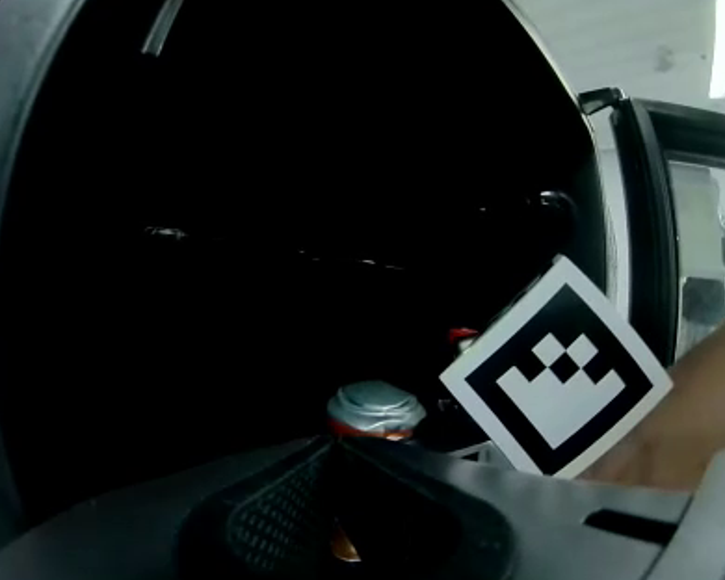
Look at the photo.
camera to the spot at pixel (151, 495) distance pls
Report lengths in centimeters.
Answer:
5.4 cm.
camera to the spot at pixel (447, 504) distance pls
Report lengths in centimeters.
Answer:
6.2 cm.
camera to the spot at pixel (430, 495) distance pls
Report lengths in centimeters.
Answer:
6.5 cm.
camera to the spot at pixel (404, 476) distance pls
Report lengths in centimeters.
Answer:
7.3 cm.
